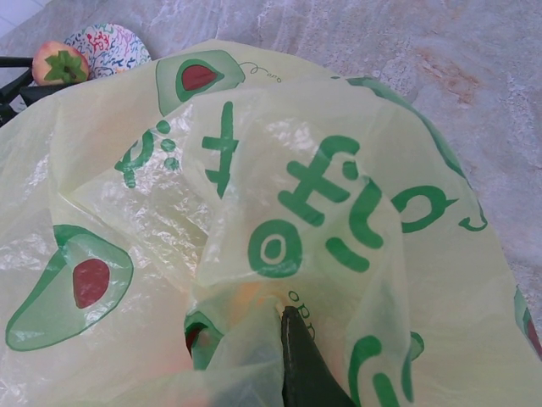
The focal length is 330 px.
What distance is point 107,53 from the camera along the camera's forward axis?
14.97 inches

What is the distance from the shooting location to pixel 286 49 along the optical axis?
0.285m

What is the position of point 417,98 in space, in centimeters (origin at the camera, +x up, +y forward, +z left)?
(7.4, 23.2, -10.1)

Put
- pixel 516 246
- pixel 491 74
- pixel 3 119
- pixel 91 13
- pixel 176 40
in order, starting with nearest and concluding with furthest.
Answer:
1. pixel 516 246
2. pixel 491 74
3. pixel 3 119
4. pixel 176 40
5. pixel 91 13

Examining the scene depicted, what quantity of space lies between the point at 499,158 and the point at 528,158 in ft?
0.050

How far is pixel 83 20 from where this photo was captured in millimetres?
425

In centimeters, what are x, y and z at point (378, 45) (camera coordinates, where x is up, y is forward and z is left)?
(12.1, 25.1, -8.0)

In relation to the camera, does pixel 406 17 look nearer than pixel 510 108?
No

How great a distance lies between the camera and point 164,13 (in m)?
0.360

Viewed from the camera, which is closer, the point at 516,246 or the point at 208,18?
the point at 516,246

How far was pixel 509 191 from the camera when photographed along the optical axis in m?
0.200

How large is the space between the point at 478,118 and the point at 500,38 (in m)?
0.056

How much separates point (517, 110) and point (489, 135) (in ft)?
0.070

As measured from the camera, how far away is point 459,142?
0.216 metres

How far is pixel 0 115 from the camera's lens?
0.293 meters

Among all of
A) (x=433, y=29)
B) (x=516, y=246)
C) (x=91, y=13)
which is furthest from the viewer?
(x=91, y=13)

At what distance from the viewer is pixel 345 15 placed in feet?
0.874

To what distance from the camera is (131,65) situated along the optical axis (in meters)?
0.358

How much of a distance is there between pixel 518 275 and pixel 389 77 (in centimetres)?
15.6

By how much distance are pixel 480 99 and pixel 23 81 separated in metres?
0.451

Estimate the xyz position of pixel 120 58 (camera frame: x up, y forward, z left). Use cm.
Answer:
(16.2, 36.8, 17.2)

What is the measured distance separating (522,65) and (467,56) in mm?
33

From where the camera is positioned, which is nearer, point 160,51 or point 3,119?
point 3,119
